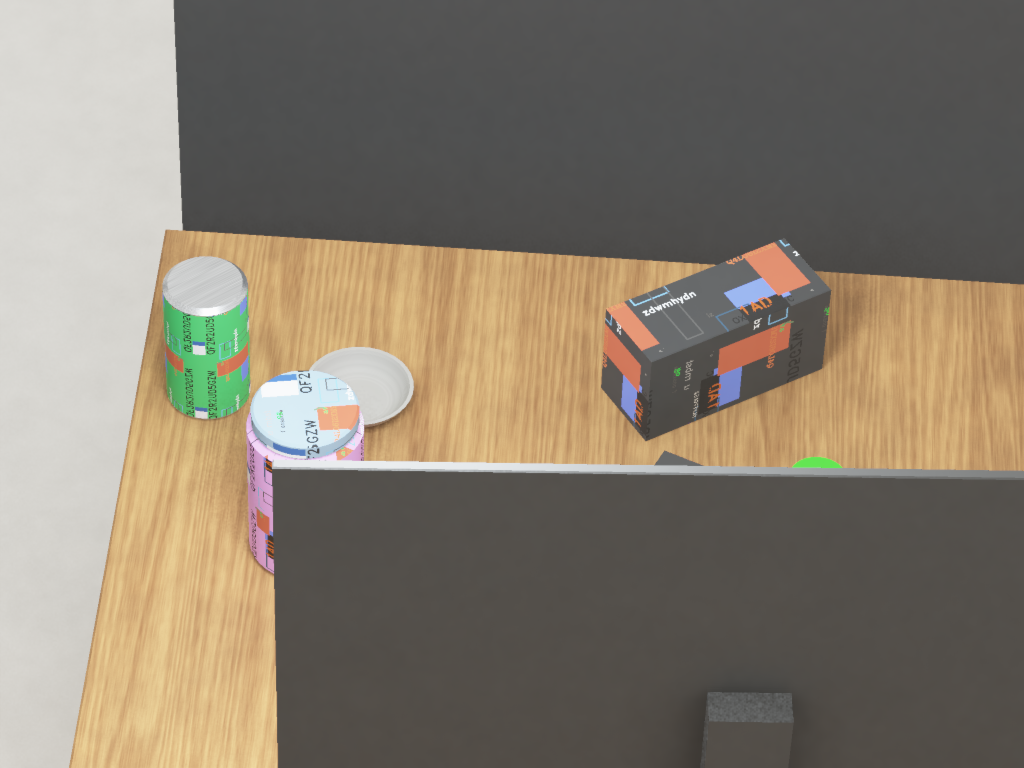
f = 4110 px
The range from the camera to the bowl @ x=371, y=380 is 10.7 feet.
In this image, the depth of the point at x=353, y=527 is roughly 8.4 feet.
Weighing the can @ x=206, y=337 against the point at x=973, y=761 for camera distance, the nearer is the point at x=973, y=761.
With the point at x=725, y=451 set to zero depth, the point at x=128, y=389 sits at 4.3 feet.
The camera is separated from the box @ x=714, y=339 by 10.5 feet.
